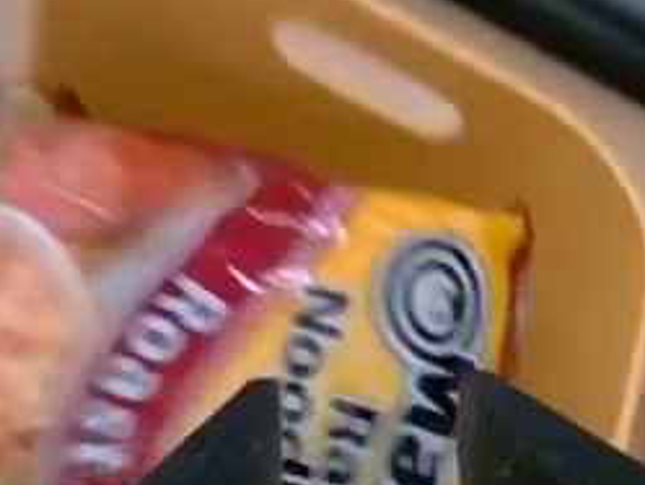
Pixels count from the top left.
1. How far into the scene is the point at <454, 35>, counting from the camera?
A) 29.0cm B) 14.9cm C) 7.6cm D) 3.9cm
A
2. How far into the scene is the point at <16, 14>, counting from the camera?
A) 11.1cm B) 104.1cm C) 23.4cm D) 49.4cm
C
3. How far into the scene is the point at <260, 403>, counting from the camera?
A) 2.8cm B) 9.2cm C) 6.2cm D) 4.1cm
B
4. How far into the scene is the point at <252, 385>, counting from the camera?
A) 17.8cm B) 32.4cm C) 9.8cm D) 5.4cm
C
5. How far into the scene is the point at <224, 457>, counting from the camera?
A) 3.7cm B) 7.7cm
B
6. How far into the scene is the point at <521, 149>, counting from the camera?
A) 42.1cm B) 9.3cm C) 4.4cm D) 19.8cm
D
